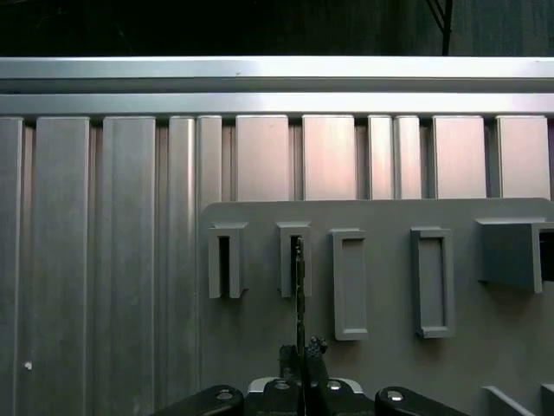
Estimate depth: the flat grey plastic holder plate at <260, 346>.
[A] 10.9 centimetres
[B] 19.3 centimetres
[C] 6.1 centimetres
B
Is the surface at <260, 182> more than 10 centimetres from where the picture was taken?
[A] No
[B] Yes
B
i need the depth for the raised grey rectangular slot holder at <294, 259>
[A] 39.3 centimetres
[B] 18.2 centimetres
B
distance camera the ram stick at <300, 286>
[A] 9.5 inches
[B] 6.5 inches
B
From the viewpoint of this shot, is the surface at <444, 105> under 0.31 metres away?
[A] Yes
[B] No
A
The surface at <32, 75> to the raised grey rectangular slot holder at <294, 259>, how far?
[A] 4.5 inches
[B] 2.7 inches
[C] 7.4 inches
C
